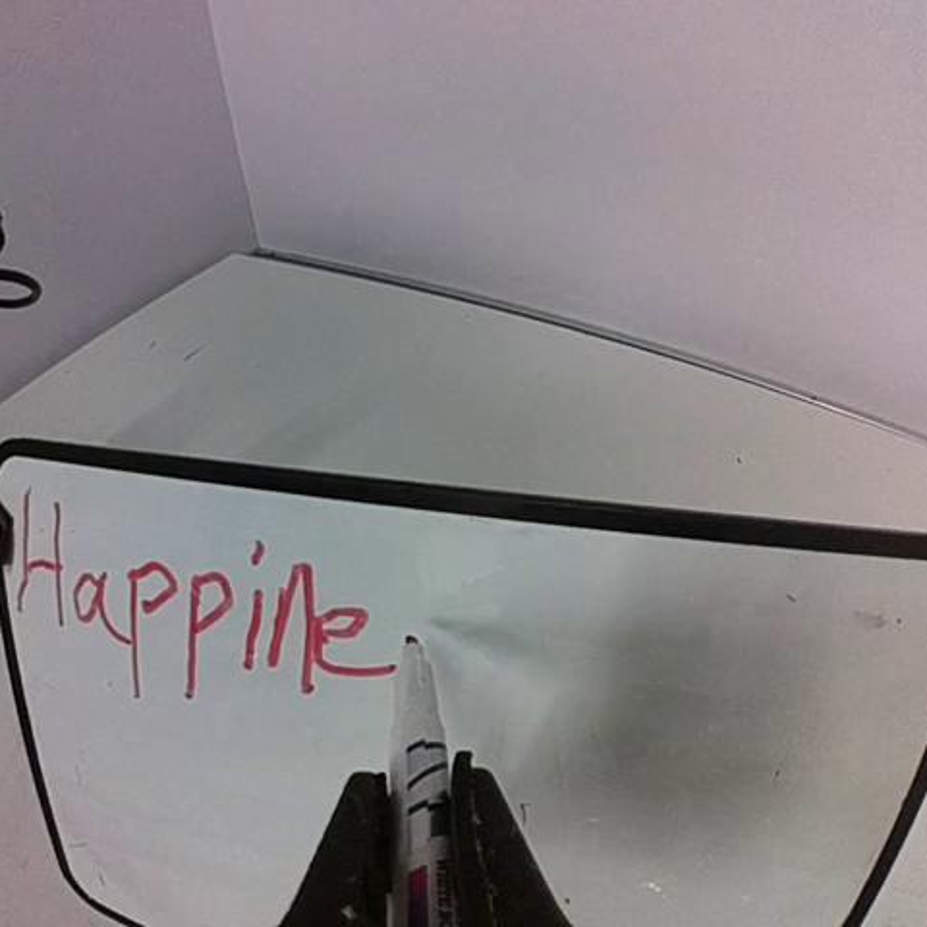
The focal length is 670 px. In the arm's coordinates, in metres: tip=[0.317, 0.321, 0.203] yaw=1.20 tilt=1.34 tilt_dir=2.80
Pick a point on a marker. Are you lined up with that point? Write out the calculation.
Marker: pixel (423, 902)
Spot straight below the gripper: below the picture
Offset right in the picture ≈ 0.001 m
Offset up in the picture ≈ -0.022 m (measured parallel to the ground, though from here the point appears above the landing spot)
Picture right, in the arm's axes = (cos(yaw), sin(yaw)) = (cos(1.20), sin(1.20)) = (0.362, 0.932)
Picture up, in the arm's axes = (-sin(yaw), cos(yaw)) = (-0.932, 0.362)
Move = offset right × picture right + offset up × picture up = 0.001 × (0.362, 0.932) + (-0.022) × (-0.932, 0.362) = (0.021, -0.007) m
Goal = tip + move = (0.317, 0.321) + (0.021, -0.007) = (0.338, 0.314) m
Distance to move = √(0.021² + (-0.007)²) = 0.022 m
Lined up (within 0.02 m)? 0.022 ≥ 0.02, so no
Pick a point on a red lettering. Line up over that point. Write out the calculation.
Red lettering: pixel (201, 622)
Spot straight below the gripper: below the picture
Offset right in the picture ≈ -0.066 m
Offset up in the picture ≈ 0.069 m
Picture right, in the arm's axes = (cos(yaw), sin(yaw)) = (cos(1.20), sin(1.20)) = (0.362, 0.932)
Picture up, in the arm's axes = (-sin(yaw), cos(yaw)) = (-0.932, 0.362)
Move = offset right × picture right + offset up × picture up = -0.066 × (0.362, 0.932) + 0.069 × (-0.932, 0.362) = (-0.088, -0.037) m
Goal = tip + move = (0.317, 0.321) + (-0.088, -0.037) = (0.229, 0.284) m
Distance to move = √((-0.088)² + (-0.037)²) = 0.095 m
Lined up to begin with (within 0.02 m)? 0.095 ≥ 0.02, so no
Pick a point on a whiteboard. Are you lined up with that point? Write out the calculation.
Whiteboard: pixel (676, 684)
Spot straight below the gripper: below the picture
Offset right in the picture ≈ 0.054 m
Offset up in the picture ≈ 0.035 m
Picture right, in the arm's axes = (cos(yaw), sin(yaw)) = (cos(1.20), sin(1.20)) = (0.362, 0.932)
Picture up, in the arm's axes = (-sin(yaw), cos(yaw)) = (-0.932, 0.362)
Move = offset right × picture right + offset up × picture up = 0.054 × (0.362, 0.932) + 0.035 × (-0.932, 0.362) = (-0.013, 0.063) m
Goal = tip + move = (0.317, 0.321) + (-0.013, 0.063) = (0.304, 0.384) m
Distance to move = √((-0.013)² + 0.063²) = 0.064 m
Lined up (within 0.02 m)? 0.064 ≥ 0.02, so no
